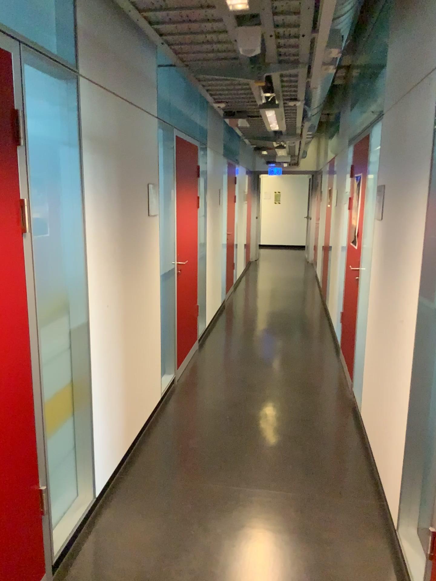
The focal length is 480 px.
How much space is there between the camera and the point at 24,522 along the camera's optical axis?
1.82 metres

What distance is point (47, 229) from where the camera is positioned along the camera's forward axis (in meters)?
2.19

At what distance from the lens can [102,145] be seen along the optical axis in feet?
7.96

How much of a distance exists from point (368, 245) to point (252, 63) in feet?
5.17

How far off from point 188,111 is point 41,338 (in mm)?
2447

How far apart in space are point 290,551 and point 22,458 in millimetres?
1319

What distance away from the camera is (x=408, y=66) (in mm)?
2248

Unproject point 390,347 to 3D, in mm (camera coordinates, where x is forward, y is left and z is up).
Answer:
(2416, -870, -317)

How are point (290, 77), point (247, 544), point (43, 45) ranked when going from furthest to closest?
1. point (290, 77)
2. point (247, 544)
3. point (43, 45)

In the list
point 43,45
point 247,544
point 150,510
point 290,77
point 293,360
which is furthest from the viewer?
point 293,360

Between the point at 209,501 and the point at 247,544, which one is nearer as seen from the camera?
the point at 247,544

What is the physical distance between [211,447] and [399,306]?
5.21ft

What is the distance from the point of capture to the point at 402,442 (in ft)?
7.14

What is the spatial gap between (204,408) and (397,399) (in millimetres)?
1837

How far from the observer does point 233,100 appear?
344 centimetres

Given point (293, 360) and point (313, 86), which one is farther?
point (293, 360)

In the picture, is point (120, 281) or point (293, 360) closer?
point (120, 281)

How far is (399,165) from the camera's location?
2414mm

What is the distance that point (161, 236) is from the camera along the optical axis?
3824 millimetres

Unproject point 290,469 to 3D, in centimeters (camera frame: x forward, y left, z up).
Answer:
(291, -44, -112)

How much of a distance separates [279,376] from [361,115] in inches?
90.8

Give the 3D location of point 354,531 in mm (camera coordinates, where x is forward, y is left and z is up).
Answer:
(2385, -679, -1223)

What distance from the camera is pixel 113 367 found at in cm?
273
